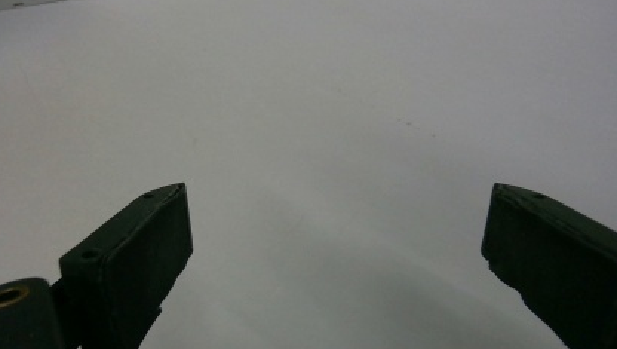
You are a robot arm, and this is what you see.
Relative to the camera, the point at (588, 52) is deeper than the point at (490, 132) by 33 mm.
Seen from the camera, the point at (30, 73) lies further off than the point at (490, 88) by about 38 mm.
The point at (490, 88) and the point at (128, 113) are 217 mm apart.
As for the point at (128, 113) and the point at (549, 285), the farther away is the point at (128, 113).
